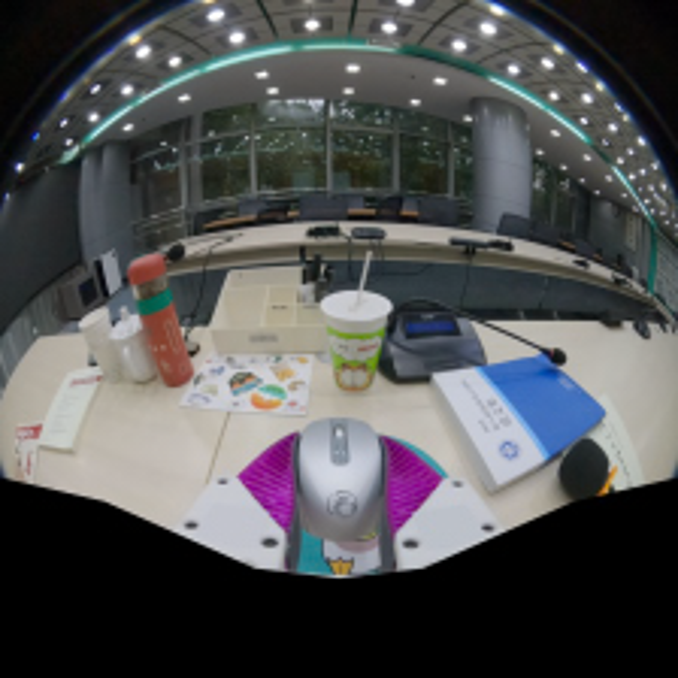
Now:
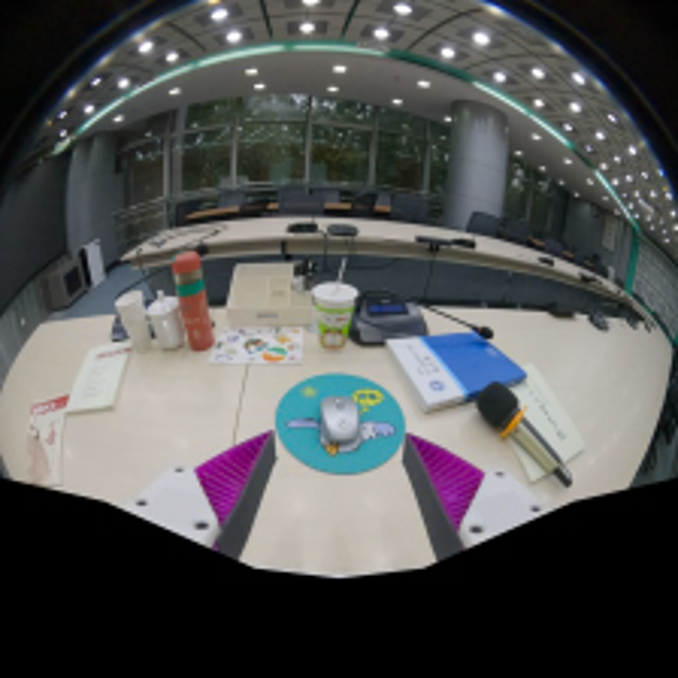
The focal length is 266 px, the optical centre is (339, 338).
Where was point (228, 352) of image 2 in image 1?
[206, 391]
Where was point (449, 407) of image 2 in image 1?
[522, 479]
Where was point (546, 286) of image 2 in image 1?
[581, 291]
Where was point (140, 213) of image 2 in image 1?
[162, 222]
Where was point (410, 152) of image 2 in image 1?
[432, 158]
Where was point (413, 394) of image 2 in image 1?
[474, 466]
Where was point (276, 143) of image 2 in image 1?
[297, 152]
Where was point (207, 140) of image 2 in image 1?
[226, 150]
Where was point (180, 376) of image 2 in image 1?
[144, 422]
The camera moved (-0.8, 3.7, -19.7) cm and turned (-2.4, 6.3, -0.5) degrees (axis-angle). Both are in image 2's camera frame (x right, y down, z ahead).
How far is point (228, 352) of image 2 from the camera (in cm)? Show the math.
Match in image 1: (206, 391)
Lens distortion: too large to triangulate
Estimated depth ≈ 56.4 cm
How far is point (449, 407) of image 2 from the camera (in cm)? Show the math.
Match in image 1: (522, 479)
Lens distortion: too large to triangulate
Estimated depth ≈ 46.7 cm
